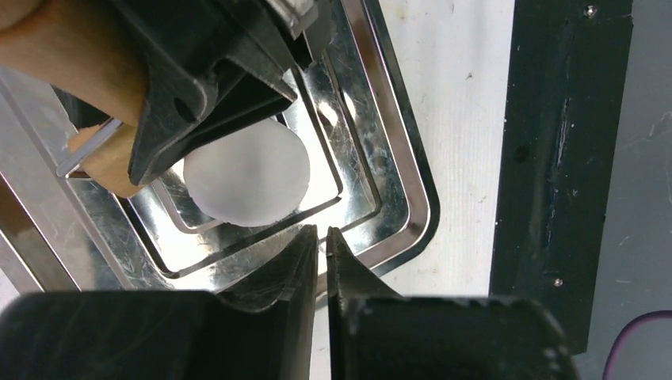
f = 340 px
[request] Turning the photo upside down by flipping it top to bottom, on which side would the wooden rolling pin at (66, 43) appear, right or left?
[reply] Left.
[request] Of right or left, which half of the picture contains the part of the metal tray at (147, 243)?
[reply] Left.
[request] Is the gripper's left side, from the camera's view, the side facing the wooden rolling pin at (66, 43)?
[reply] Yes.
